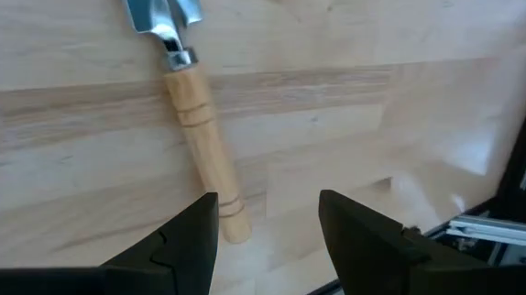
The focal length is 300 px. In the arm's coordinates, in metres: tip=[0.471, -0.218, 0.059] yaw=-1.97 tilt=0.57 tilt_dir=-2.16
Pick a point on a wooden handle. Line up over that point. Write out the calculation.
Wooden handle: pixel (187, 83)
Where the gripper would land: (221, 163)
Offset right in the picture ≈ -0.010 m
Offset up in the picture ≈ 0.037 m
Picture right, in the arm's axes = (cos(yaw), sin(yaw)) = (cos(-1.97), sin(-1.97)) = (-0.389, -0.921)
Picture up, in the arm's axes = (-sin(yaw), cos(yaw)) = (0.921, -0.389)
Move = offset right × picture right + offset up × picture up = -0.010 × (-0.389, -0.921) + 0.037 × (0.921, -0.389) = (0.038, -0.005) m
New position = tip + move = (0.471, -0.218) + (0.038, -0.005) = (0.509, -0.223) m
Distance to move = √(0.038² + (-0.005)²) = 0.038 m
Lined up before moving (within 0.02 m)? 0.038 ≥ 0.02, so no
